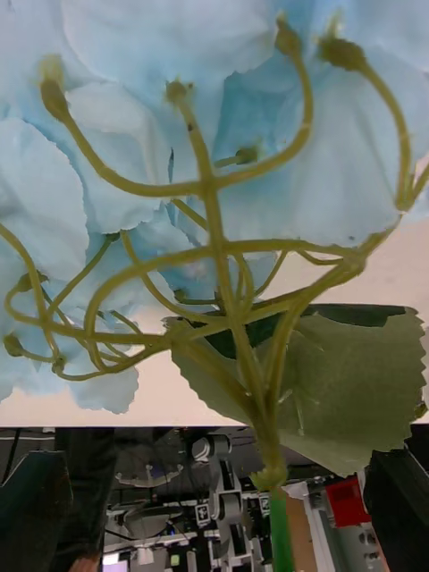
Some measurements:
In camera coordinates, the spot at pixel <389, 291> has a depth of 19.3 cm.
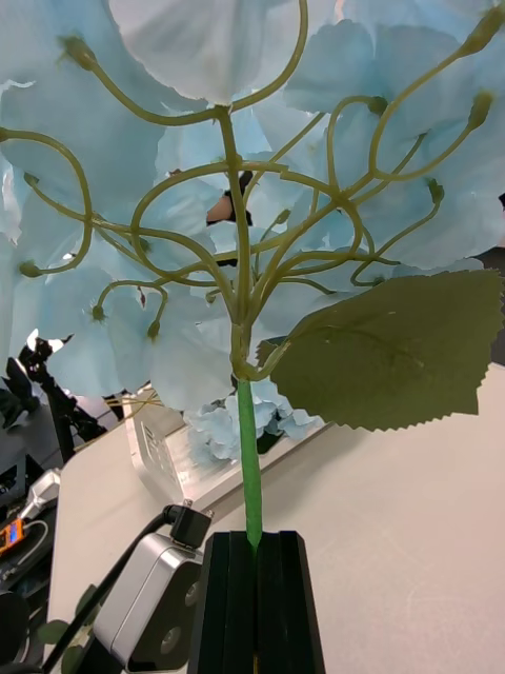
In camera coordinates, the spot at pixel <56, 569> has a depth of 65.2 cm.
